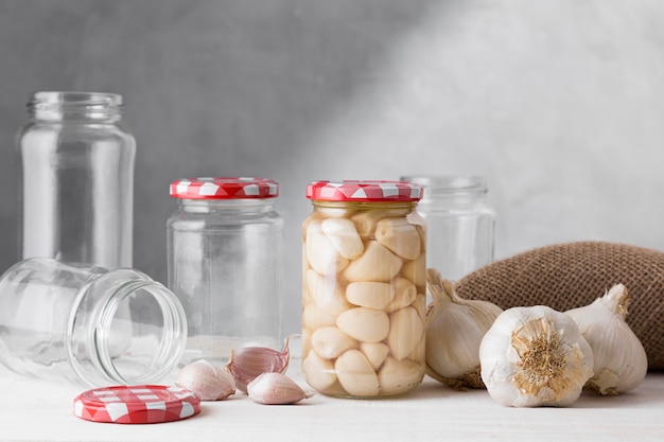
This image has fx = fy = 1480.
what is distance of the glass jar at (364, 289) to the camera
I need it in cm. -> About 84.1 centimetres
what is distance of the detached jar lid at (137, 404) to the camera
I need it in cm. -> About 80.0 centimetres
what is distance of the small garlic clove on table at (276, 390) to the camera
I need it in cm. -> About 84.8 centimetres
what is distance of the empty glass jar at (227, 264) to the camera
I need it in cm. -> About 95.4 centimetres
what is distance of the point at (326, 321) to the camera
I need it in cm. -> About 85.3 centimetres
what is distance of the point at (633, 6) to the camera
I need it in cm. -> About 118.7 centimetres
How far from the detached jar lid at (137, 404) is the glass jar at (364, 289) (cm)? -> About 14.4 centimetres
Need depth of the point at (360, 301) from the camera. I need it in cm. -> About 84.2 centimetres
